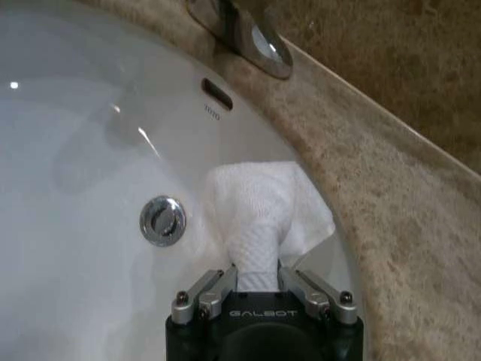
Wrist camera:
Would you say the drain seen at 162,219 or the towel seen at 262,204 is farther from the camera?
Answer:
The drain
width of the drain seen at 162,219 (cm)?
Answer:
6.1 cm
